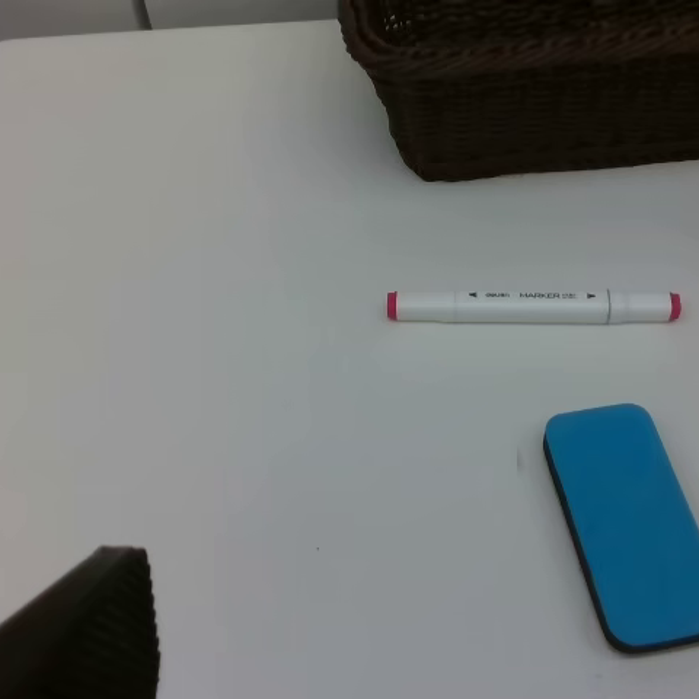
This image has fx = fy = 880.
> Is the gripper going to be short of the eraser near 632,523 even after moving 11 cm in the direction it points?
yes
> What's the sideways correction so the jaws line up with the eraser near 632,523? [centimeters] Digits only. Count right as positive.
9.2
